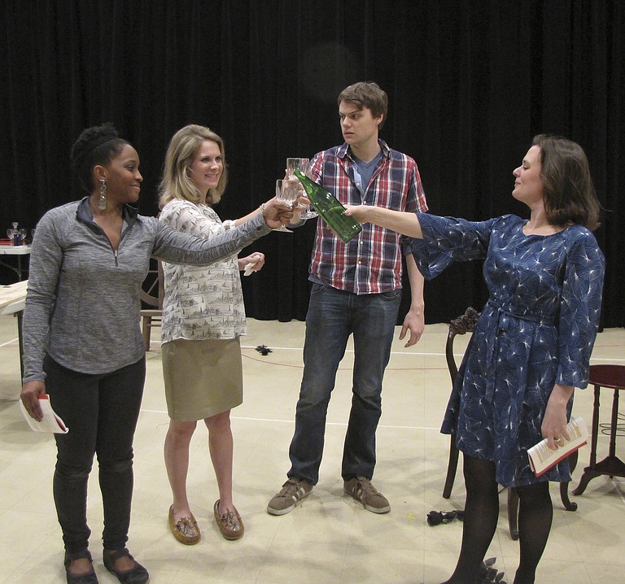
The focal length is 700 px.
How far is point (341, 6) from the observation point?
20.4 feet

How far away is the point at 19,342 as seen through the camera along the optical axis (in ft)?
13.5

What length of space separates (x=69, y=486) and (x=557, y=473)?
154 cm

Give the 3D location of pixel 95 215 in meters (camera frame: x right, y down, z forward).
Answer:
(-0.68, -0.24, 2.20)

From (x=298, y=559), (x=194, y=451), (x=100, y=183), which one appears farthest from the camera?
(x=194, y=451)

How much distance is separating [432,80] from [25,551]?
16.7ft

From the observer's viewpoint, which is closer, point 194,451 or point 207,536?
point 207,536

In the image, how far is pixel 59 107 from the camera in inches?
274

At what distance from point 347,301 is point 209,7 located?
4.63 meters

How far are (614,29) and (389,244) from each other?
4391mm

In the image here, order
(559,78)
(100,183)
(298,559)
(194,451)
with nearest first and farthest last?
(100,183) < (298,559) < (194,451) < (559,78)

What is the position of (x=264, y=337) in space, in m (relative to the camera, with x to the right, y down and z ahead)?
(-0.43, 0.40, 6.14)

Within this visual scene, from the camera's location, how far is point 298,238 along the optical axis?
657 cm

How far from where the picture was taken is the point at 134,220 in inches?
89.9

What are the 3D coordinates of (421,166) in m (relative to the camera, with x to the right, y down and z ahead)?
(0.99, -1.14, 6.35)

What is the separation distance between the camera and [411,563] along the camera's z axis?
2.56m

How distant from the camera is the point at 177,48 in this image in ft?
21.6

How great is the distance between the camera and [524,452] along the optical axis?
206cm

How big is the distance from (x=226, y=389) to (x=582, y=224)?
54.4 inches

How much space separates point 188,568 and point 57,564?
1.59 ft

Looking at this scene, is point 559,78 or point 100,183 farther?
point 559,78

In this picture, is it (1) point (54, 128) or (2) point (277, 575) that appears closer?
(2) point (277, 575)

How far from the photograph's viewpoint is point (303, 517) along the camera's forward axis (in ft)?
9.54
